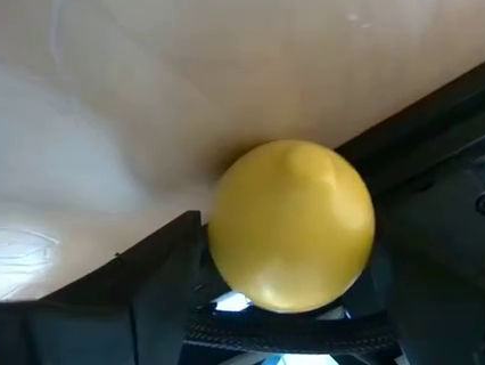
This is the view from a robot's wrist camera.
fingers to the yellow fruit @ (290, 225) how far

2.8 cm.

